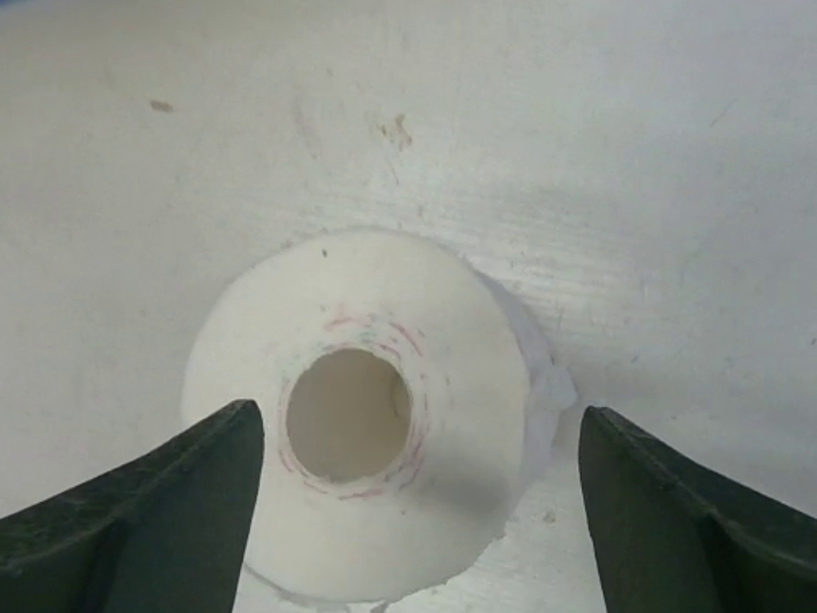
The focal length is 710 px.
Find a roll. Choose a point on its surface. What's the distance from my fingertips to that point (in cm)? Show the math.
Where the fingertips would meet: at (418, 418), depth ≈ 14.9 cm
Roll: at (466, 350), depth ≈ 20.2 cm
Ahead = object depth - fingertip depth = 20.2 - 14.9 = 5.3 cm
Right of the fingertips ≈ 1.3 cm
Down from the fingertips ≈ -1.3 cm
Distance = √(ahead² + right² + down²) = √(5.3² + 1.3² + (-1.3)²) = 5.6 cm
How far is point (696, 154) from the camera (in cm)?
29.9
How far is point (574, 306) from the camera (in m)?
0.308
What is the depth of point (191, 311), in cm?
34.8
